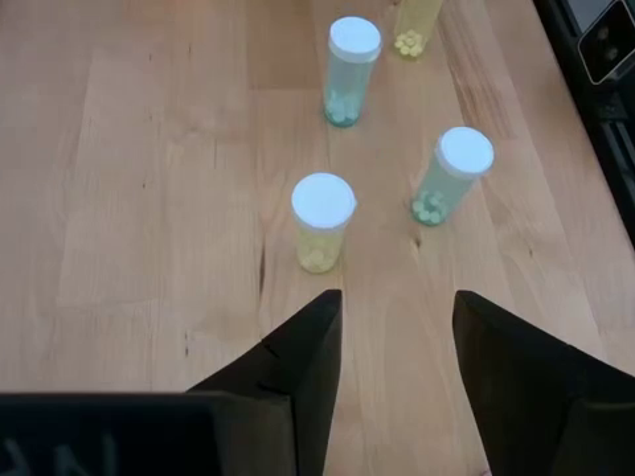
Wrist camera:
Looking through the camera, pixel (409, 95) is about 30.5 centimeters away.
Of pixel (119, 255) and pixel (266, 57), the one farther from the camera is pixel (266, 57).
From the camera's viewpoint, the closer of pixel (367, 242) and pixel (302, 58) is pixel (367, 242).
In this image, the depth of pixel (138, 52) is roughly 29.7 centimeters.
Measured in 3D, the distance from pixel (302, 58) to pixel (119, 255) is 18.2 centimeters.
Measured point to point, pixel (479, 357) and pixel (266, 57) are 27.9 centimeters apart.
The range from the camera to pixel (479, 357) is 8.2 centimeters.
